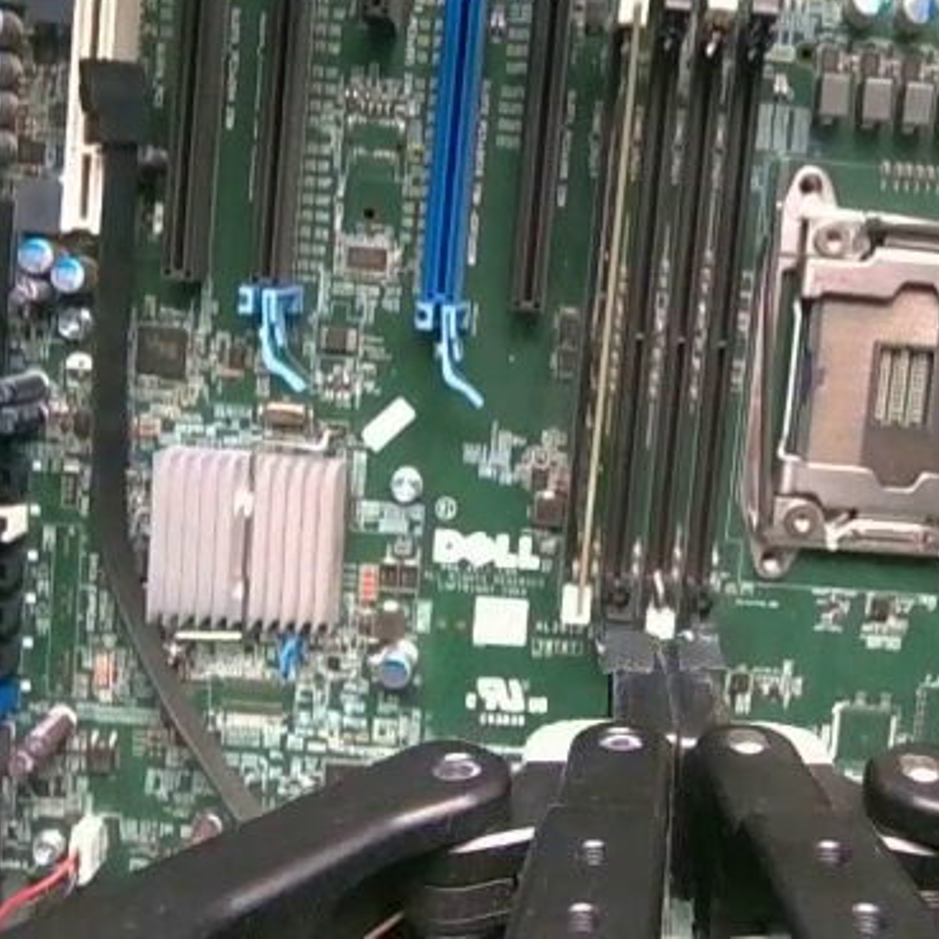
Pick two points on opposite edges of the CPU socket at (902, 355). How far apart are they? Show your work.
Real size ≈ 8.3 cm
Endpoints: (882, 552), (916, 220)
Apparent size = √((916 − 882)² + (552 − 220)²) = 334 px
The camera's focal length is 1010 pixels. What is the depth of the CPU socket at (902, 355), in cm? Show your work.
Depth = focal length × real size / apparent size = 1010 × 8.3 / 334 = 25.1 cm
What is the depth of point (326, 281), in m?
0.244
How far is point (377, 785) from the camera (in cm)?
9.6
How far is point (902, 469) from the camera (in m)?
0.252
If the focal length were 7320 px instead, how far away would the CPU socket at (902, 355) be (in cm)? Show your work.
Depth = focal length × real size / apparent size = 7320 × 8.3 / 334 = 181.9 cm
